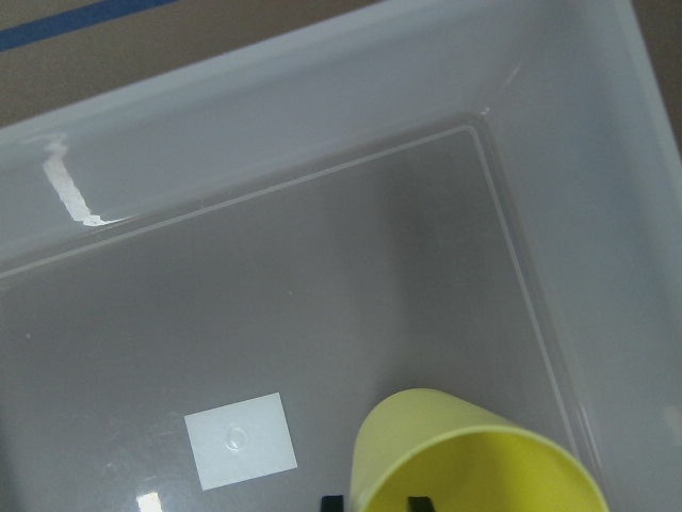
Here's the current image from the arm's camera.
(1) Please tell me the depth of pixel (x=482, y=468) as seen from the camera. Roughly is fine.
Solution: approximately 20 centimeters
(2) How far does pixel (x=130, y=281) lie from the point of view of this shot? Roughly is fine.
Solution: approximately 23 centimeters
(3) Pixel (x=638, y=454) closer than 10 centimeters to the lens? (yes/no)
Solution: no
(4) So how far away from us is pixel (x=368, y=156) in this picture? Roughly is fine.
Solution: approximately 23 centimeters
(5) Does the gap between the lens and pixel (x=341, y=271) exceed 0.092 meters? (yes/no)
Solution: yes
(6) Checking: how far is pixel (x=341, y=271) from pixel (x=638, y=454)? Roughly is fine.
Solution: approximately 16 centimeters
